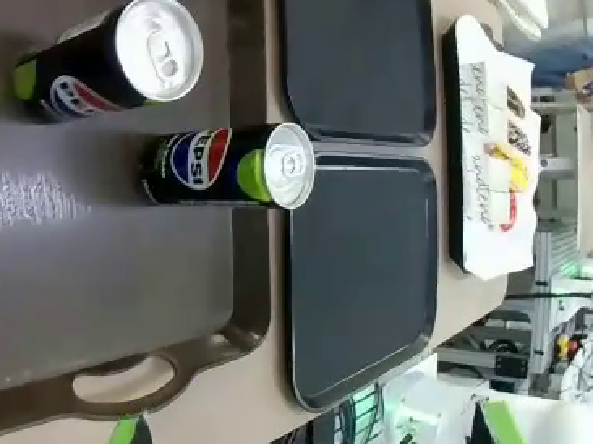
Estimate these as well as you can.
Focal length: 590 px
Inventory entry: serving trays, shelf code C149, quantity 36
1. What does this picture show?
It shows two Pepsi cans and several dark trays on a table, with a cluttered work area beyond.
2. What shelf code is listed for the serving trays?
The shelf code listed for the serving trays is C149.
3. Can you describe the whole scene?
A large brown-grey tray with a cut-out handle sits on a light tabletop beside two smaller black trays, with two Pepsi cans on the large tray's side. Another dark tray holds white paper with handwriting and a few small items on it. Past the table edge there are metal frames, cables and other equipment.
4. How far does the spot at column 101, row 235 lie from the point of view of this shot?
37.7 cm
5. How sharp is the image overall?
Slightly soft and grainy
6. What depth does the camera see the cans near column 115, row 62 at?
24.6 cm
